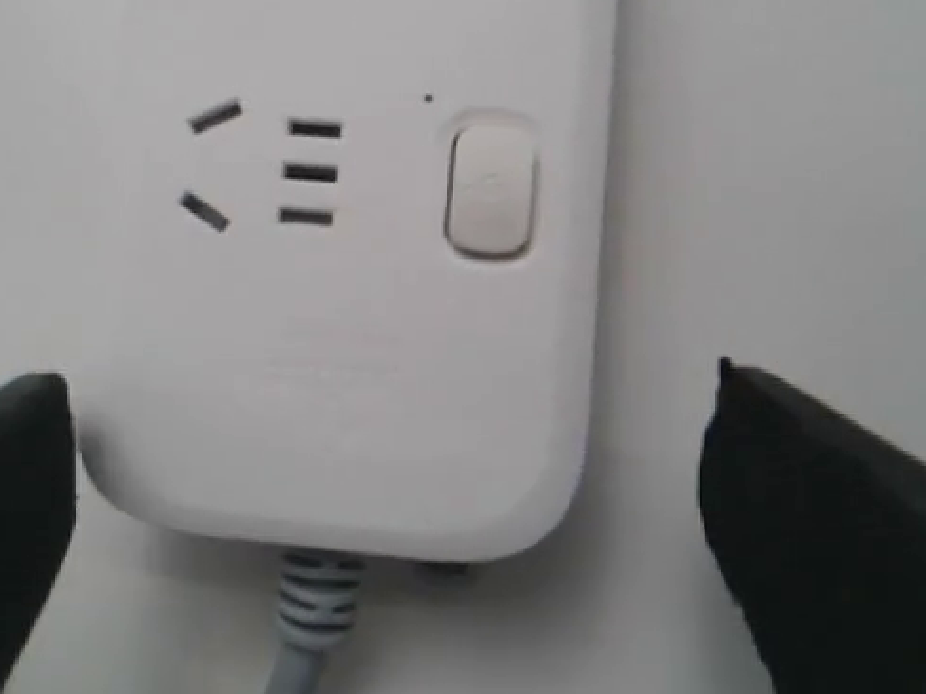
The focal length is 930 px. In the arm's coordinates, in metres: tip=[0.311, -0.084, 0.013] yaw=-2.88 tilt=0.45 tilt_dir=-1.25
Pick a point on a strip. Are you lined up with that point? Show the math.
Strip: at (350, 307)
Going straight down, the gripper lands at: (396, 472)
Error right in the picture: about -0.007 m
Error up in the picture: about 0.021 m
Picture right, in the arm's axes = (cos(yaw), sin(yaw)) = (cos(-2.88), sin(-2.88)) = (-0.966, -0.259)
Picture up, in the arm's axes = (-sin(yaw), cos(yaw)) = (0.259, -0.966)
Move = error right * picture right + error up * picture up = -0.007 * (-0.966, -0.259) + 0.021 * (0.259, -0.966) = (0.012, -0.018) m
New position = tip + move = (0.311, -0.084) + (0.012, -0.018) = (0.323, -0.102) m
Distance to move = sqrt(0.012^2 + (-0.018)^2) = 0.022 m
Lined up (within 0.02 m)? 0.022 >= 0.02, so no
